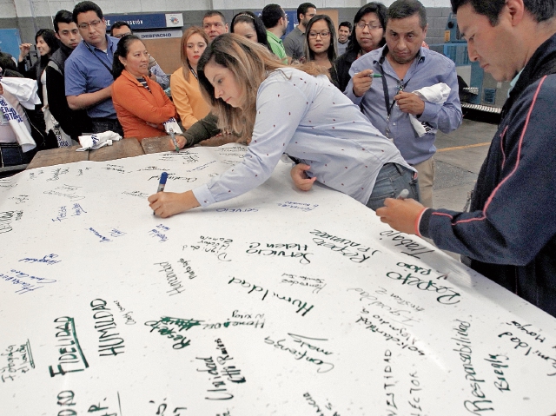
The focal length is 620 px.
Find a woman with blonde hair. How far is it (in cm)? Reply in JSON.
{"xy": [289, 130], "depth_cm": 200.8}
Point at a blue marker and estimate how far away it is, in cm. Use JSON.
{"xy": [162, 184], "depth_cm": 211.8}
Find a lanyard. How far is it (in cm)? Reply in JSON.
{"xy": [387, 95], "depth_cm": 252.7}
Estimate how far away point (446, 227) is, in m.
1.597
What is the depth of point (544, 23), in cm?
152.0
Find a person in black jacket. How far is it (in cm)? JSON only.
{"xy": [56, 82], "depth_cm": 340.4}
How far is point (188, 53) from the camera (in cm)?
306.8
